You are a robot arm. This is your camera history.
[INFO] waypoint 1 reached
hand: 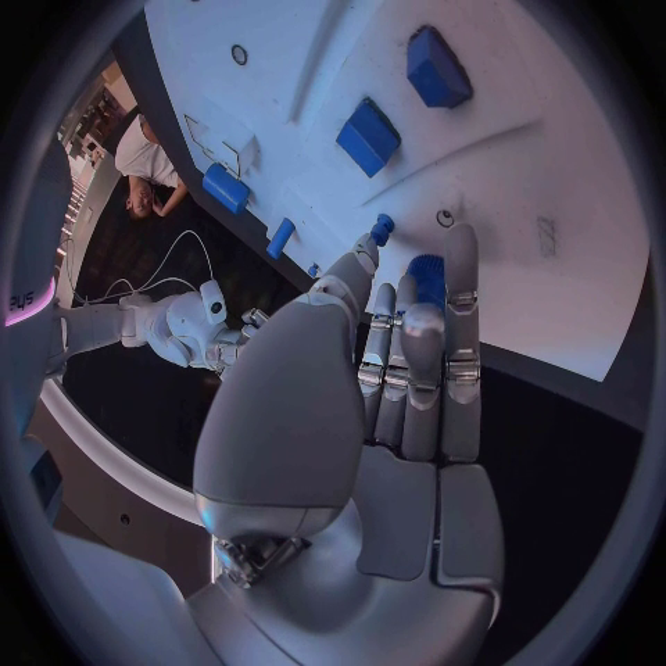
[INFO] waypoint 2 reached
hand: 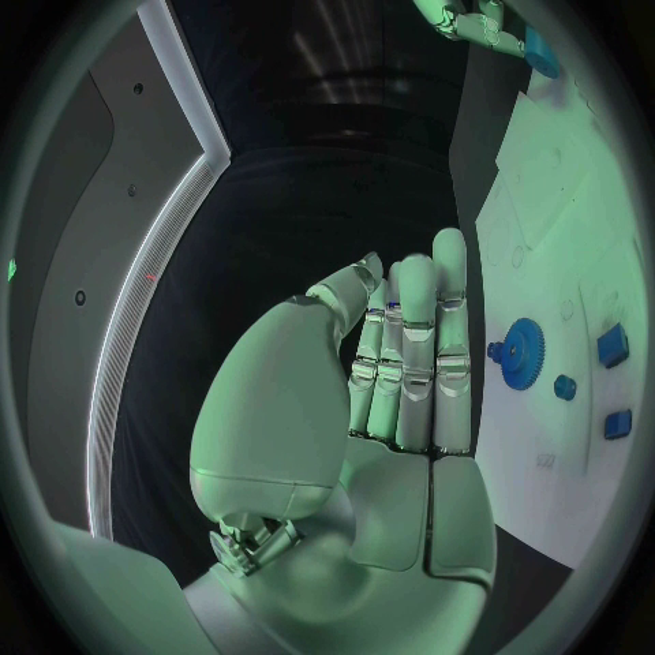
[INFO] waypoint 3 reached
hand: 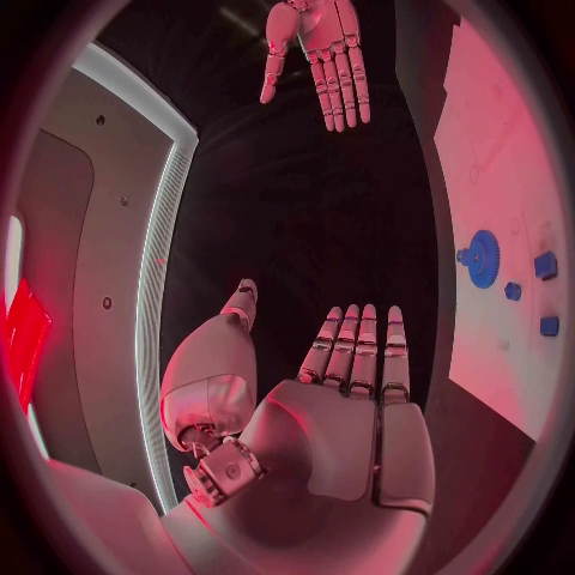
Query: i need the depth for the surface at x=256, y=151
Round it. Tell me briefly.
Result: Depth: 0.85 metres.
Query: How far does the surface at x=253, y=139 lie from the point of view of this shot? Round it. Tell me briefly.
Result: Roughly 0.87 metres.
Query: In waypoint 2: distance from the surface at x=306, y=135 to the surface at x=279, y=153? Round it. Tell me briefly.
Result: It's about 0.22 metres.
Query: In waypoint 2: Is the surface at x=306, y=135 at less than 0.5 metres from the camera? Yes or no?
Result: no
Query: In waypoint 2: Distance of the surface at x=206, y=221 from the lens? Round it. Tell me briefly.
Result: 1.05 metres, roughly.
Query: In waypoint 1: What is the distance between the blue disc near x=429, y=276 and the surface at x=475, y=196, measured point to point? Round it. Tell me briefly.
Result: roughly 0.06 metres
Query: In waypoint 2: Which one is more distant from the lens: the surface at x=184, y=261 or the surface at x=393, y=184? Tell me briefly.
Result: The surface at x=184, y=261 is further.
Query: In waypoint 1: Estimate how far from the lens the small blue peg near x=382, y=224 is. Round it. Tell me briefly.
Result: The depth is 0.12 metres.
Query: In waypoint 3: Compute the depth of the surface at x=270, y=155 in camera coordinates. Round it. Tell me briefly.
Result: Roughly 0.80 metres.
